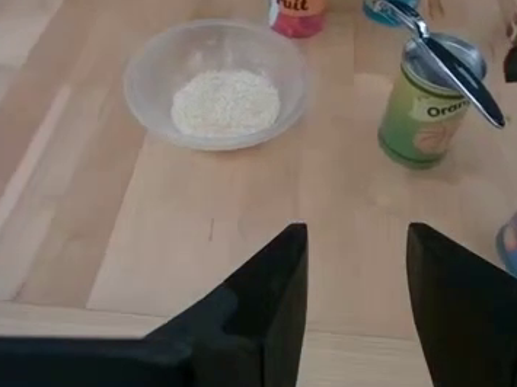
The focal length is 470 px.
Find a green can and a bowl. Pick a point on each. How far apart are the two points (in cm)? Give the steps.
Green can: at (425, 111), depth ≈ 37.2 cm
Bowl: at (201, 45), depth ≈ 45.3 cm
Gap across the image ≈ 20.8 cm
Depth gap = 45.3 - 37.2 = 8.1 cm
Total distance = √(gap across the image² + depth gap²) = √(20.8² + 8.1²) = 22.3 cm
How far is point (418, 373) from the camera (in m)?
0.276
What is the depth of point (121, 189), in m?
0.385
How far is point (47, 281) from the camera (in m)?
0.333
